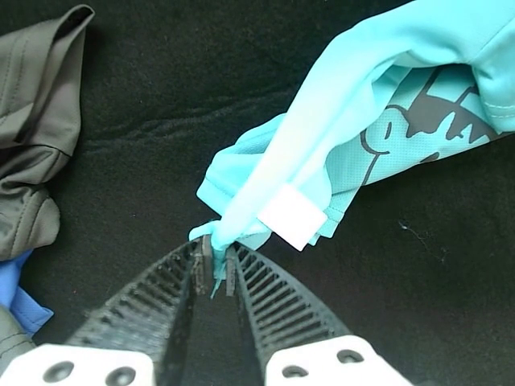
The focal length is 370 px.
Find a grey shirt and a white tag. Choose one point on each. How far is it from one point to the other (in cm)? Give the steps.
Grey shirt: pixel (32, 121), depth ≈ 20.5 cm
White tag: pixel (289, 215), depth ≈ 12.9 cm
Offset across the image ≈ 14.3 cm
Depth offset = 20.5 − 12.9 = 7.6 cm
Distance = √(offset across the image² + depth offset²) = √(14.3² + 7.6²) = 16.2 cm
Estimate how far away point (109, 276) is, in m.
0.234
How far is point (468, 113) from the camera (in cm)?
16.8
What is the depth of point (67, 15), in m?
0.185
